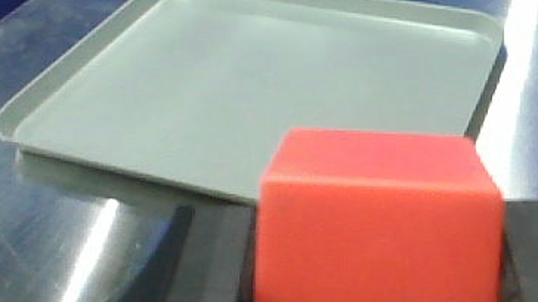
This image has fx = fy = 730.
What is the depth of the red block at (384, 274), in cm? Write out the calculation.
True span ≈ 3.4 cm
Opposite edges: (256, 268), (497, 280)
Span in the image = √((497 − 256)² + (280 − 268)²) = 241 px
Depth = focal length × true span / span in the image = 730 × 3.4 / 241 = 10.3 cm
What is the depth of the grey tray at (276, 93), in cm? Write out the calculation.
True span ≈ 34.6 cm
Opposite edges: (54, 64), (470, 120)
Span in the image = √((470 − 54)² + (120 − 64)²) = 420 px
Depth = focal length × true span / span in the image = 730 × 34.6 / 420 = 60.1 cm
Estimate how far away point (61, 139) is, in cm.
55.8
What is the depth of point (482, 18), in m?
0.614
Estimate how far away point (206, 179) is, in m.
0.510
